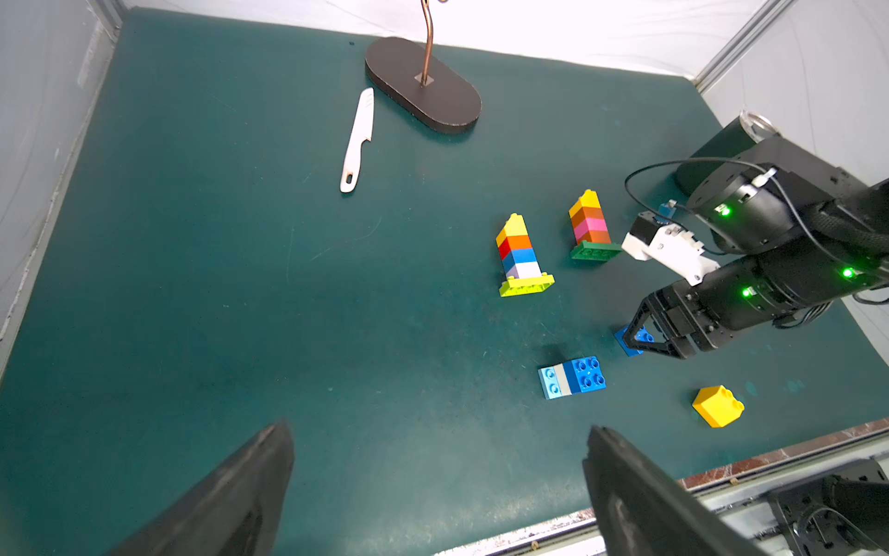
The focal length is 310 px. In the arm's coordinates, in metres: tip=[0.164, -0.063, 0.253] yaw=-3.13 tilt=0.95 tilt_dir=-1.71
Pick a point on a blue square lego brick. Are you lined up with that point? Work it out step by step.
Blue square lego brick: pixel (643, 337)
Where the gripper would land if lowered straight down: (389, 439)
Error right in the picture ≈ 0.300 m
Error up in the picture ≈ 0.106 m
Picture right, in the arm's axes = (cos(yaw), sin(yaw)) = (cos(-3.13), sin(-3.13)) = (-1.000, -0.012)
Picture up, in the arm's axes = (-sin(yaw), cos(yaw)) = (0.012, -1.000)
Move = error right × picture right + error up × picture up = 0.300 × (-1.000, -0.012) + 0.106 × (0.012, -1.000) = (-0.299, -0.110) m
Goal = tip + move = (0.164, -0.063) + (-0.299, -0.110) = (-0.135, -0.173) m
Distance to move = √((-0.299)² + (-0.110)²) = 0.319 m
Lined up (within 0.02 m)? 0.319 ≥ 0.02, so no
